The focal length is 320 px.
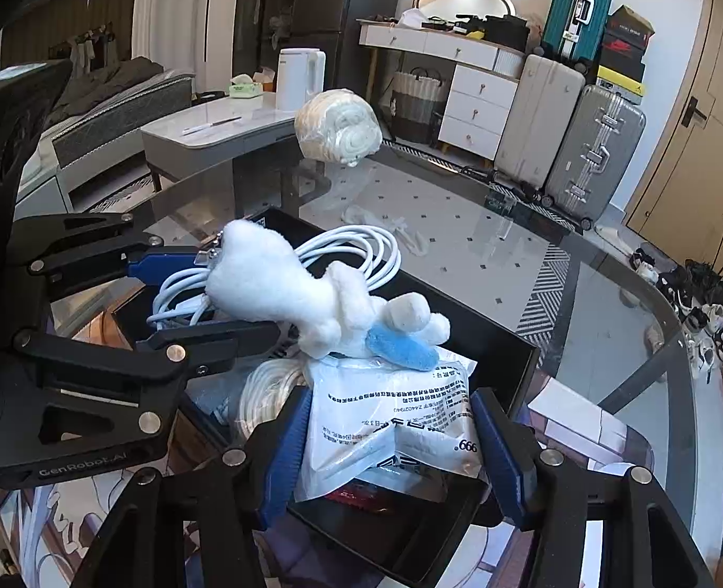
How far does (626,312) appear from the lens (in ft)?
0.960

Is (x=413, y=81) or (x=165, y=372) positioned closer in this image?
(x=165, y=372)

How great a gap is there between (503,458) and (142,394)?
110 millimetres

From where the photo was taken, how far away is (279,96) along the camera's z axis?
0.935m

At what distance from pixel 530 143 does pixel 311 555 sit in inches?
69.35

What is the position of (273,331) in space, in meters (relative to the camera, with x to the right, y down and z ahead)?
(-0.037, 0.015, 0.131)

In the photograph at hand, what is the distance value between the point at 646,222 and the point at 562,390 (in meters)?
2.157

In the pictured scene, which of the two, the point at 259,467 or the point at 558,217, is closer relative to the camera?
the point at 259,467

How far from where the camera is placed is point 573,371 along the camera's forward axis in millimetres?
220

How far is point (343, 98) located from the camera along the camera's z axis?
0.396m

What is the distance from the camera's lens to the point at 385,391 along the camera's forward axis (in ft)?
0.409

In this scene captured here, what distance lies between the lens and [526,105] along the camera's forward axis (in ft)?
4.090

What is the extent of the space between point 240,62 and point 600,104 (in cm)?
277.3

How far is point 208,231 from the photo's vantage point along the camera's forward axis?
0.301m

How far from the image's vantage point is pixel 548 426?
18.1 centimetres

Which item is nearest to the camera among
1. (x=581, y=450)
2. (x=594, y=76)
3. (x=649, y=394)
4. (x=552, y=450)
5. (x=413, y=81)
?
(x=552, y=450)

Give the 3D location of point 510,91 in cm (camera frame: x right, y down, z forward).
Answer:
(71.5, -104.2, 127.3)

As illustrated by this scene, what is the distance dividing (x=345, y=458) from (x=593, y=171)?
5.549 feet

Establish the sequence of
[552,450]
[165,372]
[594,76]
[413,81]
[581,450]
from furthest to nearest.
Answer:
[413,81] > [594,76] > [581,450] > [165,372] > [552,450]

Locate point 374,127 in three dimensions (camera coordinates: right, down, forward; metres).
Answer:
(0.014, -0.250, 0.439)

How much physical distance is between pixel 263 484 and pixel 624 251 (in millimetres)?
1861

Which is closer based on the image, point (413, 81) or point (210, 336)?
point (210, 336)

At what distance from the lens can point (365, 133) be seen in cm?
43.1
